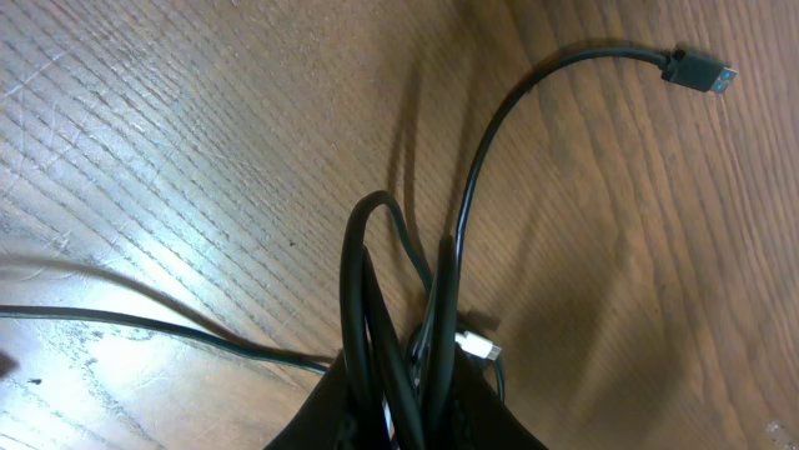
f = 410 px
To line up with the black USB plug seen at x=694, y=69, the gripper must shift right.
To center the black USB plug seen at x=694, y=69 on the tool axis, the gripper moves 14.8 centimeters right and 5.4 centimeters up.
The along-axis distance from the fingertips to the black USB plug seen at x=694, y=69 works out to 14.7 centimeters.
